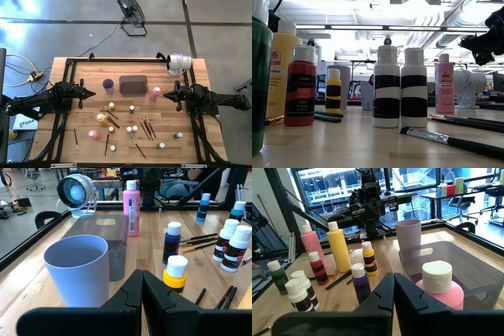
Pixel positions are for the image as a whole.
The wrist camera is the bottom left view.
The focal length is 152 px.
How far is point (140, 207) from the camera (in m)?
0.714
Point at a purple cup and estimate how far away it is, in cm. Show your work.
Position in the image: (78, 273)
Edges: (48, 270), (108, 270)
Apparent span = 108 − 48 = 60 px
True span ≈ 6.9 cm
Depth = focal length × true span / apparent span = 152 × 6.9 / 60 = 17.5 cm
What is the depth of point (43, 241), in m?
0.483
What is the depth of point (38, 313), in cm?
3.4
